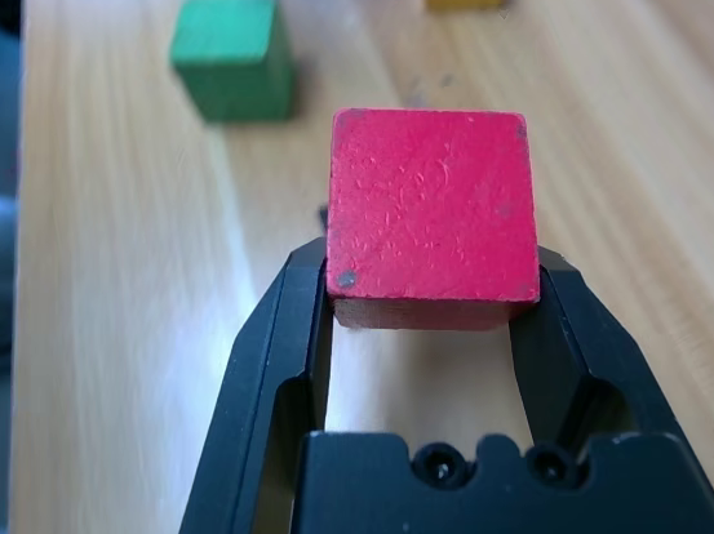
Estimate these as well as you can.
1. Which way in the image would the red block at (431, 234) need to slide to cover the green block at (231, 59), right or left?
Left.
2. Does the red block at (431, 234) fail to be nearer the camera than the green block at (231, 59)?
No.
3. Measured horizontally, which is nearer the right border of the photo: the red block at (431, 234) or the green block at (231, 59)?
The red block.
